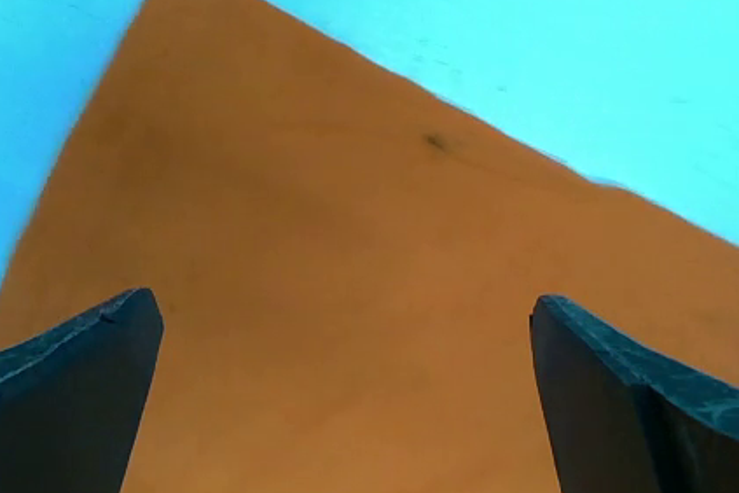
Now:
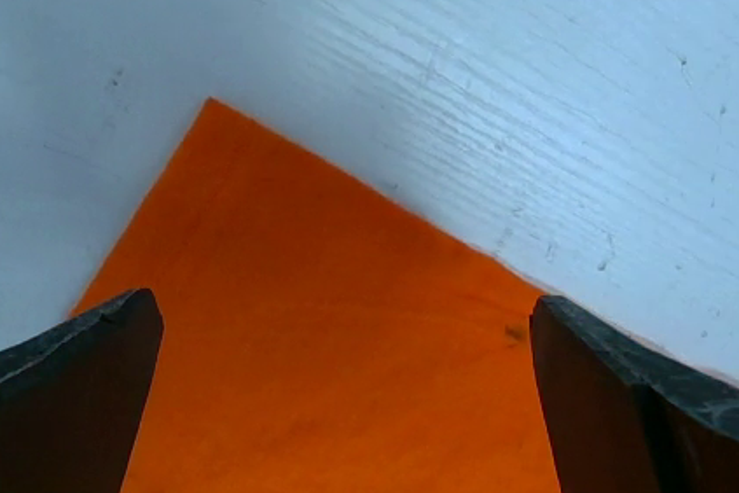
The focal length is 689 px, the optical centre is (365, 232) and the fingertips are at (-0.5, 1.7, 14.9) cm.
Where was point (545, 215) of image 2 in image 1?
[448, 44]
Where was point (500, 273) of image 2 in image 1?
[415, 92]
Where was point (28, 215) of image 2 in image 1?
[31, 56]
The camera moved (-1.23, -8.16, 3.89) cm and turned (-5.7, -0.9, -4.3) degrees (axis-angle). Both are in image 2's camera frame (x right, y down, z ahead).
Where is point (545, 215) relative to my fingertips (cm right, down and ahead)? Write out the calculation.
Match in image 1: (448, 44)
Lens distortion: small
With the camera's turn undone = (448, 44) rotated by (5.7, 0.9, 4.3) degrees = (479, -25)
Parallax in y = -25 - 215 = -240 px
Pixels from centre = -25 - 232 = -257 px
Depth = (focal length * move down - pixels from centre * move ahead) / parallax = (689 * (-8.16) - (-257) * 3.89) / (-240) = (-5622.24 - (-999.73)) / (-240) = -4622.51 / (-240) = 19.3 cm
Right of the camera = (x - centre x) * depth / focal length = (545 - 365) * 19.3 / 689 = 5.0 cm
Down from the camera = (y - centre y) * depth / focal length = (215 - 232) * 19.3 / 689 = -0.5 cm
Offset = (right, down, depth) - fingertips = (5.0, -0.5, 19.3) - (-0.5, 1.7, 14.9) = (5.5, -2.2, 4.4) cm
Would the fingertips close on that exact spot? no
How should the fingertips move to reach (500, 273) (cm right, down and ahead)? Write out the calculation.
Match in image 1: (415, 92)
Lens distortion: small
With the camera's turn undone = (415, 92) rotated by (5.7, 0.9, 4.3) degrees = (441, 23)
Parallax in y = 23 - 273 = -250 px
Pixels from centre = 23 - 232 = -209 px
Depth = (focal length * move down - pixels from centre * move ahead) / parallax = (689 * (-8.16) - (-209) * 3.89) / (-250) = (-5622.24 - (-813.01)) / (-250) = -4809.23 / (-250) = 19.2 cm
Right of the camera = (x - centre x) * depth / focal length = (500 - 365) * 19.2 / 689 = 3.8 cm
Down from the camera = (y - centre y) * depth / focal length = (273 - 232) * 19.2 / 689 = 1.1 cm
Offset = (right, down, depth) - fingertips = (3.8, 1.1, 19.2) - (-0.5, 1.7, 14.9) = (4.3, -0.6, 4.3) cm
Would the fingertips close on that exact spot? no
